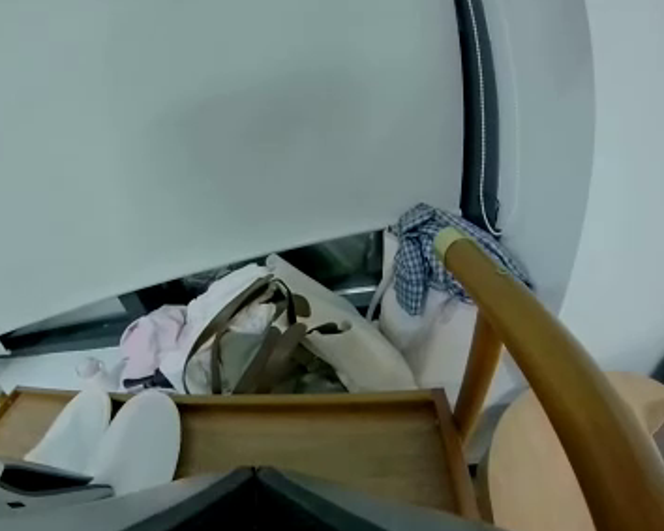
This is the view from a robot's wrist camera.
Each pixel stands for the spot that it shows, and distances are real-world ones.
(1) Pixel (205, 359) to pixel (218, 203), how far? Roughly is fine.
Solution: 33 cm.
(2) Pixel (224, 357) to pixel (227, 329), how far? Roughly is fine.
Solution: 6 cm.
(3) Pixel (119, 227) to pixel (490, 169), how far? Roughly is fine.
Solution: 80 cm.
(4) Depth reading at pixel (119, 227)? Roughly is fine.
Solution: 55 cm.
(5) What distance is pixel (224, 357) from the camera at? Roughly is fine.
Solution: 48 cm.
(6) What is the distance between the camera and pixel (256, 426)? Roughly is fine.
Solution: 22 cm.
